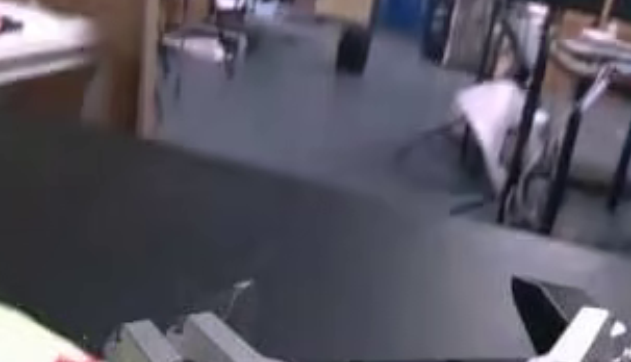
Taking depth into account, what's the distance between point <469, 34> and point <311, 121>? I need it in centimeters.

Roughly 317.8 centimeters.

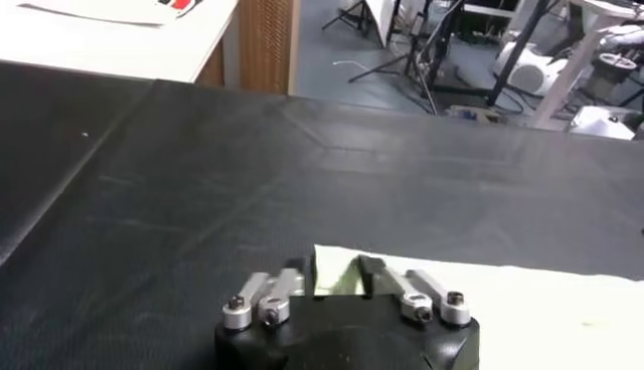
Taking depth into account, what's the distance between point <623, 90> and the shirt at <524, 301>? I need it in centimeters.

Roughly 331.4 centimeters.

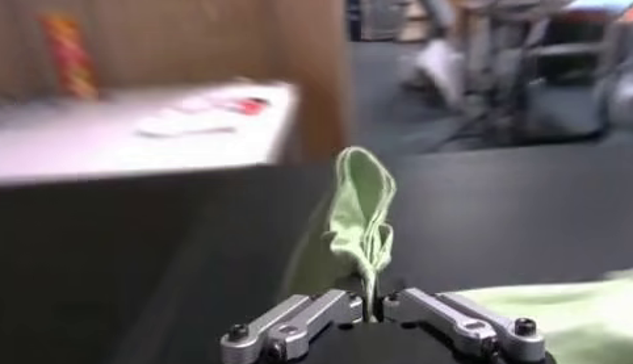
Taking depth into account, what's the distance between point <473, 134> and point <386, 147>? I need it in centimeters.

Roughly 56.1 centimeters.

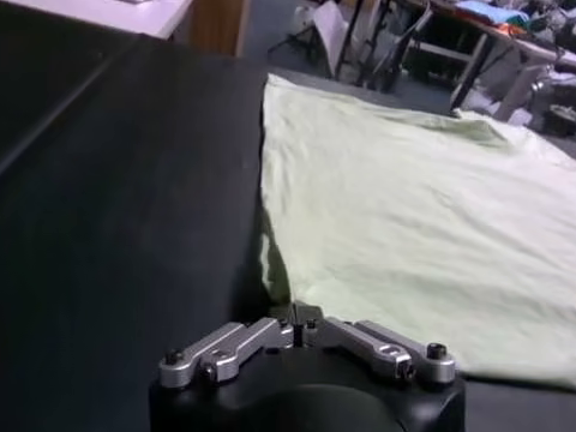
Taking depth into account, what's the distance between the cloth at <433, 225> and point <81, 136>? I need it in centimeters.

Roughly 34.4 centimeters.

